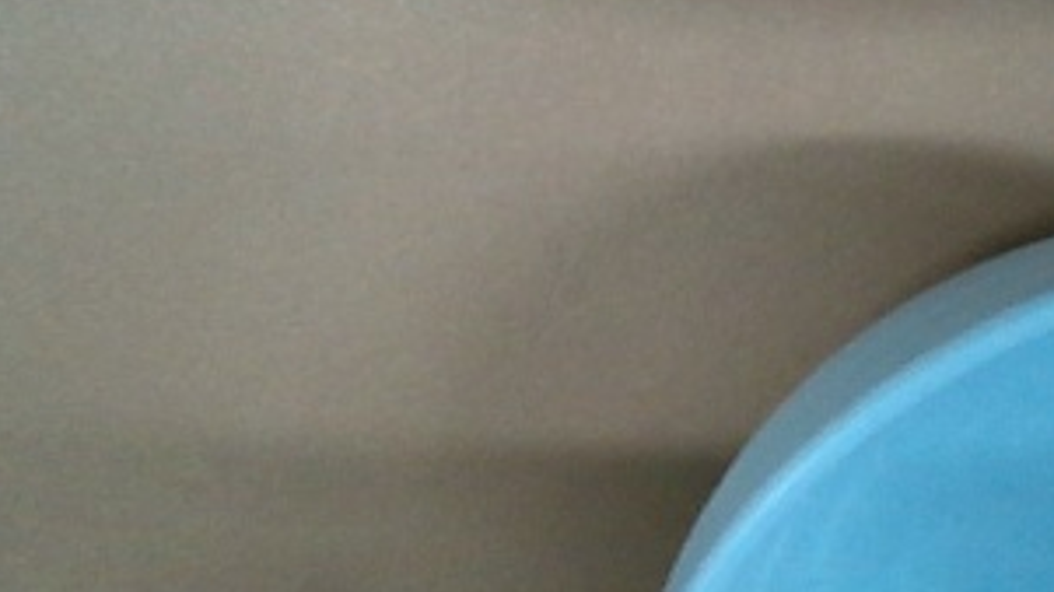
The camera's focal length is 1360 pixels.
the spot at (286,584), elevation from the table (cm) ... 0.0
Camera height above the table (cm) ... 17.3
